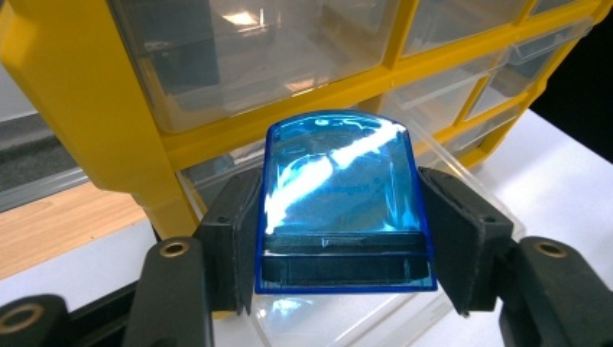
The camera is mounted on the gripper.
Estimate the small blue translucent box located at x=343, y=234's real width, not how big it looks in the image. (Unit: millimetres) 46 millimetres.
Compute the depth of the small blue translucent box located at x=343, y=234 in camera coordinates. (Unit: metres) 0.086 metres.
